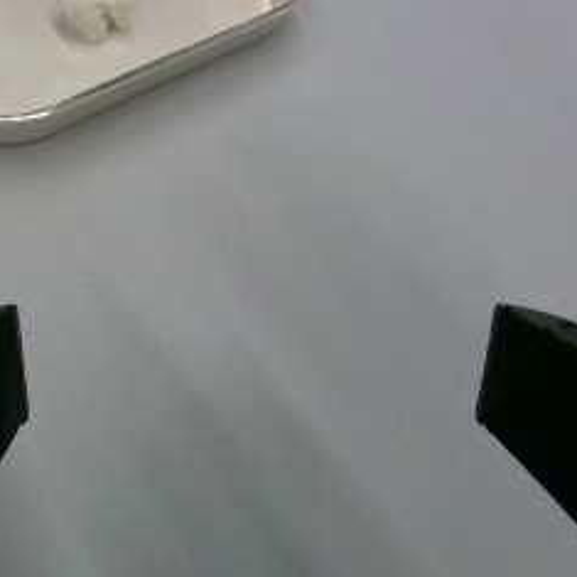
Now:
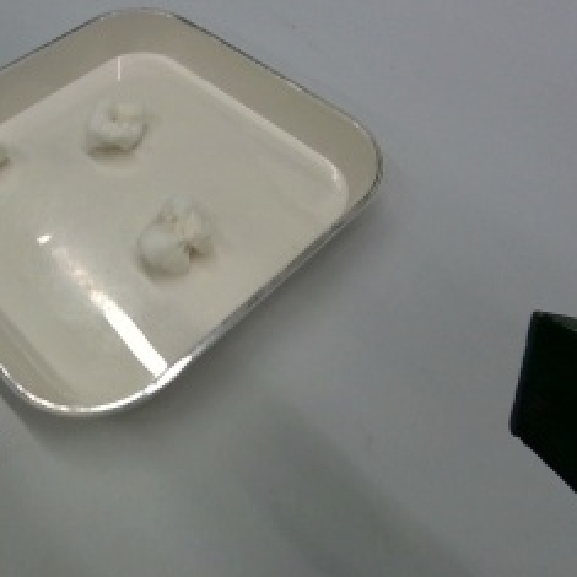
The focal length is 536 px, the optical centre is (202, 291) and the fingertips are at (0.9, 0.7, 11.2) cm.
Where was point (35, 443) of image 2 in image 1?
out of view
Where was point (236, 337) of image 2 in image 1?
[135, 109]
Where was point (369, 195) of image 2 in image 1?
[287, 2]
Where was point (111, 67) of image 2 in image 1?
out of view
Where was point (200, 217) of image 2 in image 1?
out of view
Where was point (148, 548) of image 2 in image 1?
[15, 260]
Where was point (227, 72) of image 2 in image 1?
out of view
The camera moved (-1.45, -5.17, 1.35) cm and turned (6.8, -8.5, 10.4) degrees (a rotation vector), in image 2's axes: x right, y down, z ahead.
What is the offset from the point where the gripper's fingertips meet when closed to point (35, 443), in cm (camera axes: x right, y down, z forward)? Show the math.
Same point in image 1: out of view, so can't triangulate
Estimated depth: about 15.6 cm
Right of the camera = (x - centre x) * depth / focal length = (35 - 202) * 15.6 / 536 = -4.9 cm
Down from the camera = (y - centre y) * depth / focal length = (443 - 291) * 15.6 / 536 = 4.4 cm
From the fingertips = (right, down, depth) - fingertips = (-4.9, 4.4, 15.6) - (0.9, 0.7, 11.2) = (-5.8, 3.7, 4.4) cm
Would closing now pinch that exact spot? no
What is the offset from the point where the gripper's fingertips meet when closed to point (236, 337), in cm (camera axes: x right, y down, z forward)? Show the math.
Same point in image 1: (135, 109)
Lens distortion: small
With the camera's turn undone = (135, 109) rotated by (-6.8, 8.5, -10.4) degrees = (191, 186)
Shift in y = 186 - 337 = -151 px
Pixels from centre = 186 - 291 = -105 px
Depth = (focal length * move down - pixels from centre * move ahead) / shift = (536 * (-5.17) - (-105) * 1.35) / (-151) = (-2771.12 - (-141.75)) / (-151) = -2629.37 / (-151) = 17.4 cm
Right of the camera = (x - centre x) * depth / focal length = (236 - 202) * 17.4 / 536 = 1.1 cm
Down from the camera = (y - centre y) * depth / focal length = (337 - 291) * 17.4 / 536 = 1.5 cm
From the fingertips = (right, down, depth) - fingertips = (1.1, 1.5, 17.4) - (0.9, 0.7, 11.2) = (0.2, 0.8, 6.2) cm
Would closing now pinch that exact spot? no
